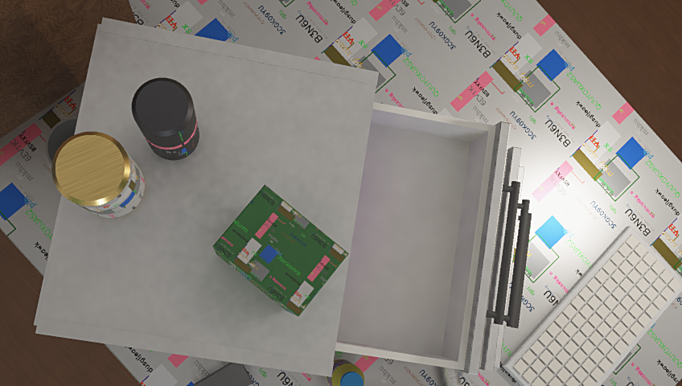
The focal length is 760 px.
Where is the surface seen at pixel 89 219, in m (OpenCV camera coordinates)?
(-0.255, 0.027, 0.767)

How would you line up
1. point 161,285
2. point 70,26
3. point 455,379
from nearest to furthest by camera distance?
1. point 161,285
2. point 70,26
3. point 455,379

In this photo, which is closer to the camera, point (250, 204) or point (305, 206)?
point (250, 204)

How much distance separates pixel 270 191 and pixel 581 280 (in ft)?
2.287

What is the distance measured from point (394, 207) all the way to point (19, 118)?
55.1 centimetres

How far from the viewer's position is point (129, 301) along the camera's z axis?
76.2 cm

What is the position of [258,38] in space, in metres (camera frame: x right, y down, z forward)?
(-0.126, -0.236, 1.150)

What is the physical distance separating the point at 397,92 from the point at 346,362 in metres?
0.417

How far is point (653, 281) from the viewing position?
117.8 centimetres

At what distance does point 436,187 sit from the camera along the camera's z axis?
3.041 ft

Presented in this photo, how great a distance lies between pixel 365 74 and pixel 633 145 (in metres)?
0.594

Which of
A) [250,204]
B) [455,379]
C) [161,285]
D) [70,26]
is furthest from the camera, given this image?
[455,379]

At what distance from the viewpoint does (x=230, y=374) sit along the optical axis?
105.9 centimetres

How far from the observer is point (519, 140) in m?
1.190

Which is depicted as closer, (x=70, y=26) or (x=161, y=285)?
(x=161, y=285)

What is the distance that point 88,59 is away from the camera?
1.042 metres

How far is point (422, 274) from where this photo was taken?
35.88 inches

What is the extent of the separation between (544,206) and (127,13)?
0.680m

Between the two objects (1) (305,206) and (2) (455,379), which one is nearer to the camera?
(1) (305,206)

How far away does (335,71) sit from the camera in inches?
32.36

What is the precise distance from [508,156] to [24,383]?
123.4 centimetres

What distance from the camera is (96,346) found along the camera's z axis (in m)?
1.695

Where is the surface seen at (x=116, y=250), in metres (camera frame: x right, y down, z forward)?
(-0.228, 0.058, 0.767)
